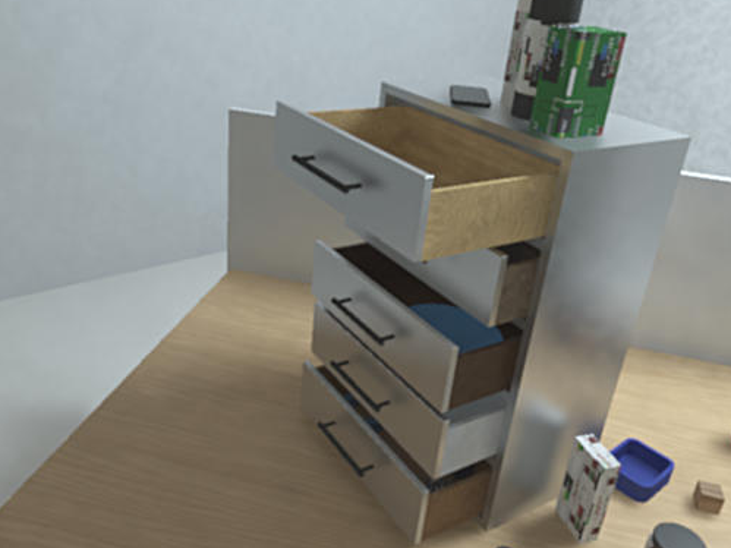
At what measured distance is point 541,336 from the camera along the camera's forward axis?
108.2cm

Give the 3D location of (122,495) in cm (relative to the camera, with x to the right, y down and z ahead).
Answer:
(-44.5, 40.5, 123.7)

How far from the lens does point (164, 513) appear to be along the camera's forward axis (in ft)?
3.976

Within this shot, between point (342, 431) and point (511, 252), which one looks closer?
point (511, 252)

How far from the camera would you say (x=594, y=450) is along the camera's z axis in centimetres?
121.5

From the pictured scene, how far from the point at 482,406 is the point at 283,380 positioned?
19.72 inches

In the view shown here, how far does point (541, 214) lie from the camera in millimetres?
998

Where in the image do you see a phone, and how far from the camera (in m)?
(469,95), 1.179 m

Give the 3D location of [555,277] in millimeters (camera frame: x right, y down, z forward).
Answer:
(287, 5, 1037)

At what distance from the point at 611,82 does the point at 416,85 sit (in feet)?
1.262

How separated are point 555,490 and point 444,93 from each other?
2.567ft

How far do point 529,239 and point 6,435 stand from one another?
6.621 feet

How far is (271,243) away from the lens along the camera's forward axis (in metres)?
2.010

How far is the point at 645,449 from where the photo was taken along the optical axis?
1.457m

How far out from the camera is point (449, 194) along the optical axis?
87.7 centimetres

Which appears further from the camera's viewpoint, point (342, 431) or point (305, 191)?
point (305, 191)

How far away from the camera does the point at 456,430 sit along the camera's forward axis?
3.652 feet

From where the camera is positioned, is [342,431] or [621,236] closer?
[621,236]
